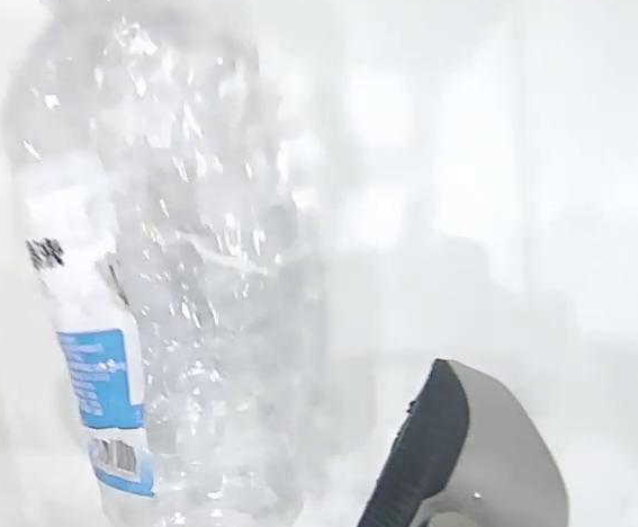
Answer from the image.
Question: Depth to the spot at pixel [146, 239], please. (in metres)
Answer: about 0.132 m

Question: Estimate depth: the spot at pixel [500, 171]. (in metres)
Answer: about 0.162 m

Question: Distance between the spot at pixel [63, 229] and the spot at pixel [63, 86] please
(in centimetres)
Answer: about 3.4 cm

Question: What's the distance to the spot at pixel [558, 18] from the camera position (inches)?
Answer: about 6.0 in

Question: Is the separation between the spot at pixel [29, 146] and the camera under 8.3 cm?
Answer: no

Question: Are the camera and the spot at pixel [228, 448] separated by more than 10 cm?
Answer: yes

